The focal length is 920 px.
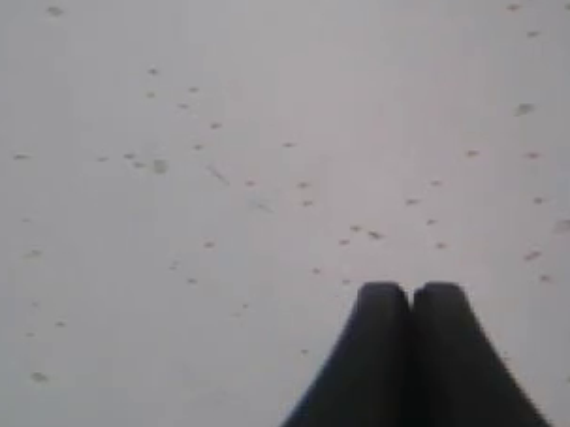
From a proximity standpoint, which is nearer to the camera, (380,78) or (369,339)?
(369,339)

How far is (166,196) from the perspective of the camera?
0.285 m

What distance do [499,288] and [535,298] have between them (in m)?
0.011

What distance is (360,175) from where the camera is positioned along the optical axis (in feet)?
0.874

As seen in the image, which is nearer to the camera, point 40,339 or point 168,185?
point 168,185

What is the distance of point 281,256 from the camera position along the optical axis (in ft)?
0.933

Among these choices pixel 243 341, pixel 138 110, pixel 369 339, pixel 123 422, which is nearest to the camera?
pixel 369 339

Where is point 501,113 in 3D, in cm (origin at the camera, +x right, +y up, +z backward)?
(5.9, 2.7, -24.7)

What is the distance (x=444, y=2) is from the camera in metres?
0.238

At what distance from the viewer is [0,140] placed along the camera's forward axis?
29.0 cm

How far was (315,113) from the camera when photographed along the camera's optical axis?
261 millimetres

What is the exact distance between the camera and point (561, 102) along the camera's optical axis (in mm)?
242

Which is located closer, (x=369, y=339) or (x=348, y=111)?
(x=369, y=339)

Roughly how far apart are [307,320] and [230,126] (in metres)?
0.066

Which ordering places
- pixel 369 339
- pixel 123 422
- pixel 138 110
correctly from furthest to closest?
pixel 123 422 > pixel 138 110 > pixel 369 339

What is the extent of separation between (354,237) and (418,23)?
6.9cm

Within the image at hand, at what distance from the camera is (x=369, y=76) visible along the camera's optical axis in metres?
0.252

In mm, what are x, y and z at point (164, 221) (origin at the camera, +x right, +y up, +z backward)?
(-36, -2, -289)

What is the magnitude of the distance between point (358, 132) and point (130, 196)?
7.4 centimetres

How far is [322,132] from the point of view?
0.263m

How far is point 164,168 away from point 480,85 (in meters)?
0.097

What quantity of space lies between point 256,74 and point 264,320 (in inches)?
3.15

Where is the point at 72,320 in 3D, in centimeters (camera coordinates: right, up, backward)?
(-6.7, -3.3, -31.3)
